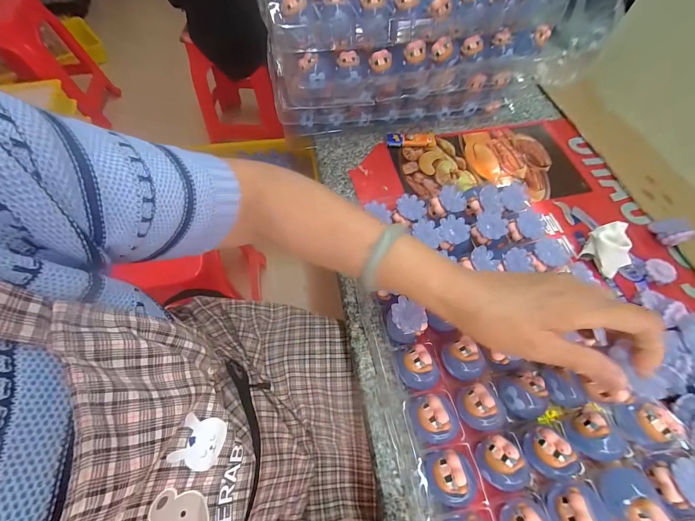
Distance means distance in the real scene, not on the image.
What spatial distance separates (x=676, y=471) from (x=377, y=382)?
0.26m

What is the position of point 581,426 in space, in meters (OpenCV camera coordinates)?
(0.215, 0.152, 0.279)

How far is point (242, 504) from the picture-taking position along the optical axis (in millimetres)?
228

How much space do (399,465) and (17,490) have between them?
0.27 metres

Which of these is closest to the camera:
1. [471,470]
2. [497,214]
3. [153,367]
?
[153,367]

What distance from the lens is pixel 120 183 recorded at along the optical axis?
0.604 feet

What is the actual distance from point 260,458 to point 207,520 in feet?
0.46

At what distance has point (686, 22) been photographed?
67.1cm

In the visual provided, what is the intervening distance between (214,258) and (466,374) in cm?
75.3

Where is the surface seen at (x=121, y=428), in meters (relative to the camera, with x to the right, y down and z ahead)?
(-0.116, 0.086, 0.156)

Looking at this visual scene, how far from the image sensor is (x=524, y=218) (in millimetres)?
383

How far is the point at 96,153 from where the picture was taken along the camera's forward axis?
177 millimetres

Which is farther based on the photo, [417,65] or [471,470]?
[417,65]

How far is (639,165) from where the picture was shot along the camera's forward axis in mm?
504

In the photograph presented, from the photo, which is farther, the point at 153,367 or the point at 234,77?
the point at 234,77

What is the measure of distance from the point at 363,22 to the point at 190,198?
1.053 feet

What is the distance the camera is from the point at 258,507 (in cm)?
32.6

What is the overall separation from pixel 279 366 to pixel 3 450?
0.907 ft

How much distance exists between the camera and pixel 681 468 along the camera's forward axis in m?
0.25

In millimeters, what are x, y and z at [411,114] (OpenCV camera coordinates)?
(105, -237, 493)

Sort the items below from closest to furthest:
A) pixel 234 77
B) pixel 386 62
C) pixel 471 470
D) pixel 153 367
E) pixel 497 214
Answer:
pixel 153 367
pixel 471 470
pixel 497 214
pixel 386 62
pixel 234 77

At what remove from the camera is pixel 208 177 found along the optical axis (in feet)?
0.77

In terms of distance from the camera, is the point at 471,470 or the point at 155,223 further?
the point at 471,470
